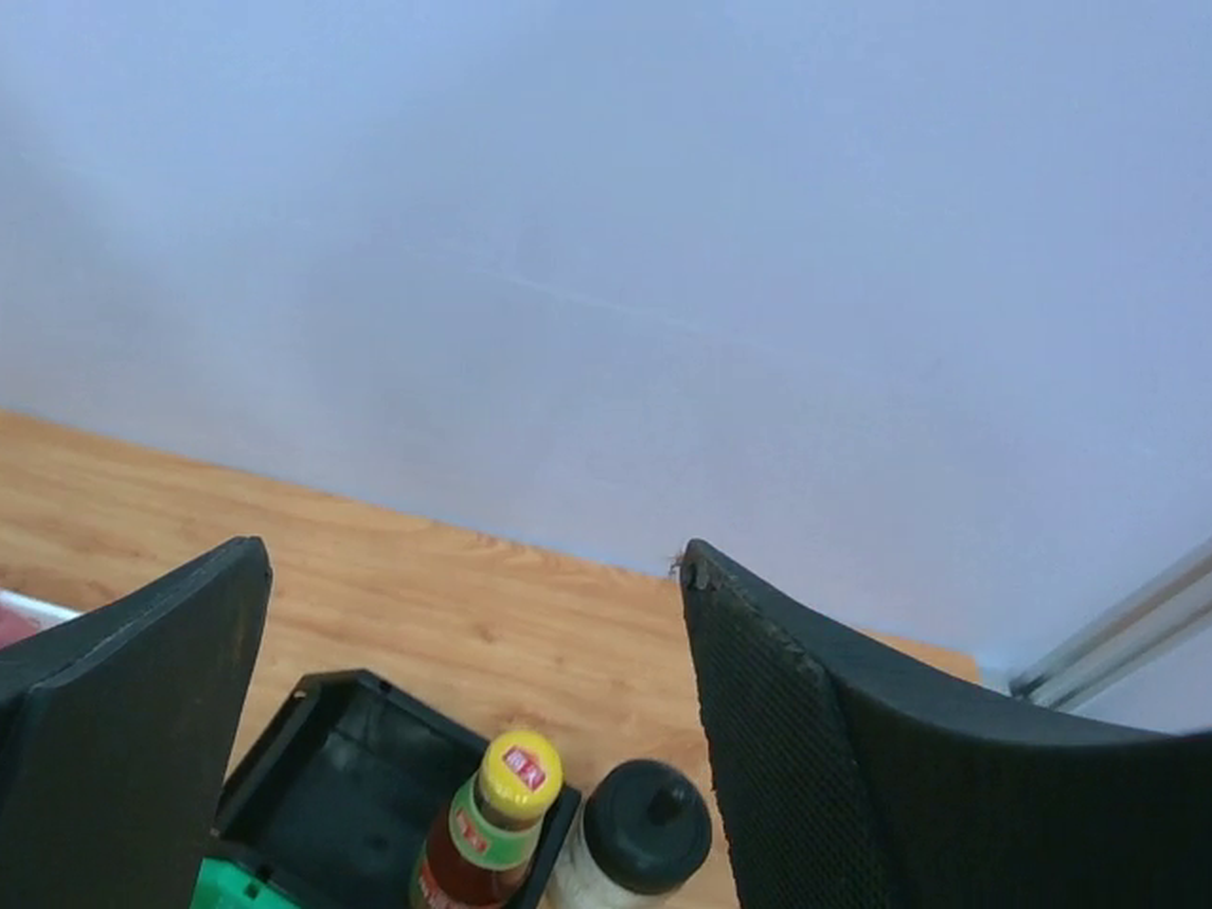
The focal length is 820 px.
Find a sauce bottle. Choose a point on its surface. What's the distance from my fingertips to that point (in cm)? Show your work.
Where the fingertips would meet: at (465, 557), depth ≈ 14.9 cm
Sauce bottle: at (480, 843), depth ≈ 35.1 cm
Ahead = object depth - fingertip depth = 35.1 - 14.9 = 20.2 cm
Right of the fingertips ≈ -0.2 cm
Down from the fingertips ≈ 15.1 cm
Total distance = √(ahead² + right² + down²) = √(20.2² + (-0.2)² + 15.1²) = 25.2 cm
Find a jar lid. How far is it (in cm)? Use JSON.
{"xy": [648, 822], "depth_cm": 40.7}
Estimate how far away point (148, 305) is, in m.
0.538
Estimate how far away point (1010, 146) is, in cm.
38.7
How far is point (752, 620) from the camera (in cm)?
10.3
